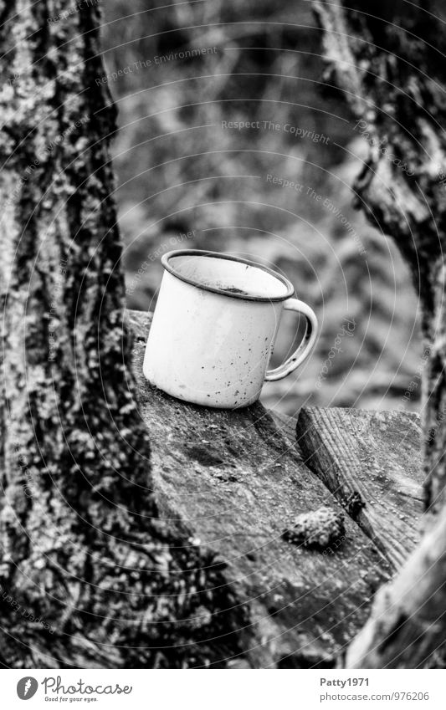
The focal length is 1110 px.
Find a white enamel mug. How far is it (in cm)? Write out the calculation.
Pixel: (220, 328)
Endpoints: (173, 395), (264, 266)
Size in pixels = sqrt((264 - 173)^2 + (395 - 266)^2) = 158 px
Real size: about 9.6 cm
Depth = focal length * real size / size in pixels = 1110 * 9.6 / 158 = 67.4 cm
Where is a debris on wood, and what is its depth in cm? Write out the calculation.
Pixel: (317, 528)
Endpoints: (282, 536), (343, 523)
Size in pixels = sqrt((343 - 282)^2 + (536 - 523)^2) = 62 px
Real size: about 3.4 cm
Depth = focal length * real size / size in pixels = 1110 * 3.4 / 62 = 60.9 cm
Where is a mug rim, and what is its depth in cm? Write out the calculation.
Pixel: (223, 291)
Endpoints: (162, 257), (293, 293)
Size in pixels = sqrt((293 - 162)^2 + (293 - 257)^2) = 136 px
Real size: about 8.6 cm
Depth = focal length * real size / size in pixels = 1110 * 8.6 / 136 = 70.2 cm
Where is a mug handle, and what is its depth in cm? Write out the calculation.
Pixel: (303, 344)
Endpoints: (280, 379), (309, 306)
Size in pixels = sqrt((309 - 280)^2 + (379 - 306)^2) = 79 px
Real size: about 5.0 cm
Depth = focal length * real size / size in pixels = 1110 * 5.0 / 79 = 70.3 cm
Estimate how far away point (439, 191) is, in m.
0.557
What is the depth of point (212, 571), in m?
0.564
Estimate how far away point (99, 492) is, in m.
0.563
